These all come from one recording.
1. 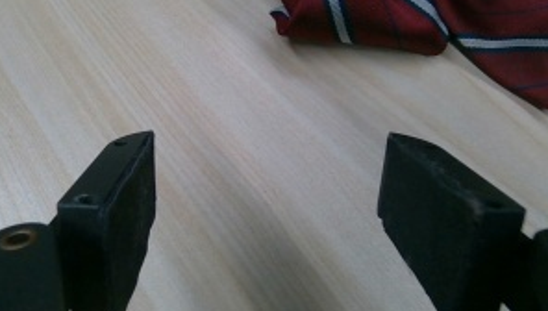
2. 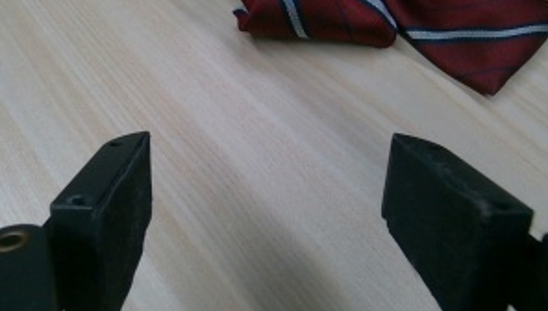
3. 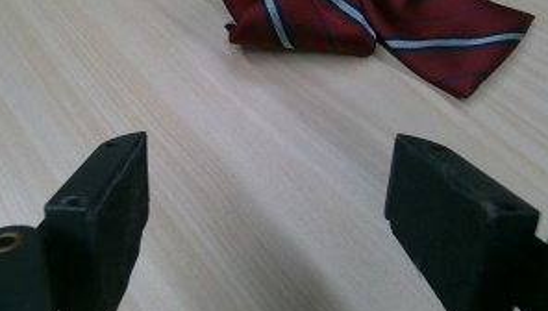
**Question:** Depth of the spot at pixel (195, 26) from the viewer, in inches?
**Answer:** 7.8in

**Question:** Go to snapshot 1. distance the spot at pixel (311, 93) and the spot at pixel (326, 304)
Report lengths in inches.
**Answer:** 3.0in

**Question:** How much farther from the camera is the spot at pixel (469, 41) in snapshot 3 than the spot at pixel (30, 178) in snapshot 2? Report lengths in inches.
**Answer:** 1.5in

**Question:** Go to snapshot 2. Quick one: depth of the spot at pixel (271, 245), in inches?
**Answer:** 5.7in

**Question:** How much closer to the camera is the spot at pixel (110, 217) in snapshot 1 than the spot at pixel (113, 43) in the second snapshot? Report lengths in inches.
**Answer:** 4.3in

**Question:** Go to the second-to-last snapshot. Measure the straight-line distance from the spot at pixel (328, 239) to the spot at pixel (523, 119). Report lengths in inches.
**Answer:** 3.7in

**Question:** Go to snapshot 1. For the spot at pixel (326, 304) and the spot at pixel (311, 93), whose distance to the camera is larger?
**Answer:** the spot at pixel (311, 93)

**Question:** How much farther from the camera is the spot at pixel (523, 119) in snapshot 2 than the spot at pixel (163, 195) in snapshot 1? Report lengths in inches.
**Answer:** 1.0in

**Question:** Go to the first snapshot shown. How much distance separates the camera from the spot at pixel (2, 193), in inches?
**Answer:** 5.6in

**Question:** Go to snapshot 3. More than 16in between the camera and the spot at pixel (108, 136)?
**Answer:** no

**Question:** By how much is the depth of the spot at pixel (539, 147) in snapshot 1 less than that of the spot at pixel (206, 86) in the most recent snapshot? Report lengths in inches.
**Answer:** 1.0in

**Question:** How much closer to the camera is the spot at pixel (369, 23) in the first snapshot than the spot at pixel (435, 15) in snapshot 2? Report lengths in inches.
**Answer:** 1.1in

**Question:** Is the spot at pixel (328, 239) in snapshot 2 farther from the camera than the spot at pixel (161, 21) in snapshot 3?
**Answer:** no

